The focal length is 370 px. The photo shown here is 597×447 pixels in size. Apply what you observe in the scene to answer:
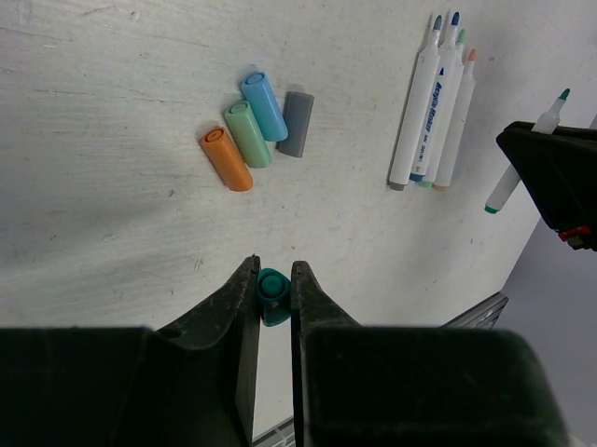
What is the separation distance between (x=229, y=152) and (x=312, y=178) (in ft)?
0.230

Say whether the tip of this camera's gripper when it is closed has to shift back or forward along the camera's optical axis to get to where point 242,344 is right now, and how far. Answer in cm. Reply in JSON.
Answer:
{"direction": "back", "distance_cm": 6.3}

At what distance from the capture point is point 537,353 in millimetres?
721

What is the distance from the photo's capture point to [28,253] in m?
0.136

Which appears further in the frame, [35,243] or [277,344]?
[277,344]

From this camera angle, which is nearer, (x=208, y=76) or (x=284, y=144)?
(x=208, y=76)

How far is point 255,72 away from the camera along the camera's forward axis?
161mm

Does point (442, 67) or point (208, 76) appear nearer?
point (208, 76)

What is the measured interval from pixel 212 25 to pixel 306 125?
0.202 feet

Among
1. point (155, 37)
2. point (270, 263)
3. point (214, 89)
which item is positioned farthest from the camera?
point (270, 263)

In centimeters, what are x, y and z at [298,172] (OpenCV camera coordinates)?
(0.4, -3.1, 20.7)

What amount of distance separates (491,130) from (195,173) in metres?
0.299

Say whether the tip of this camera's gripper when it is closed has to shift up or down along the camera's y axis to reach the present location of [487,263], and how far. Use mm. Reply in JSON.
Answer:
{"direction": "down", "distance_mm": 37}

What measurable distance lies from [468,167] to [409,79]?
6.06 inches

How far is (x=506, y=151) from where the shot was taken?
0.276m

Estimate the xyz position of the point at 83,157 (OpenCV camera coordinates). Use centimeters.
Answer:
(-7.6, -2.5, 13.3)

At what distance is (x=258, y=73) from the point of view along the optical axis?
0.158 metres

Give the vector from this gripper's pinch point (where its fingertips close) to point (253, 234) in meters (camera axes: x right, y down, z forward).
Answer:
(-0.016, -0.013, 0.057)

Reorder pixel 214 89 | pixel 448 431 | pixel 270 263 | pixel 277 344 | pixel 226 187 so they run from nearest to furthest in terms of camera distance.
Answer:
pixel 448 431 → pixel 214 89 → pixel 226 187 → pixel 270 263 → pixel 277 344

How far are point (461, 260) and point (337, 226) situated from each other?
0.280 metres

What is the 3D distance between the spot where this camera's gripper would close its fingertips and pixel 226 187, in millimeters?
54

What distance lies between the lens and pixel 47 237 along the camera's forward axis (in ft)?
0.451

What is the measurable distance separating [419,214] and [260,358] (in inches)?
7.26

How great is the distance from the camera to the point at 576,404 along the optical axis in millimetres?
685

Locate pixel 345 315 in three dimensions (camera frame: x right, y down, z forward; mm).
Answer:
(13, 21, 89)

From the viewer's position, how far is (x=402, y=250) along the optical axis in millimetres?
339

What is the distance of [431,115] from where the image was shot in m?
0.251
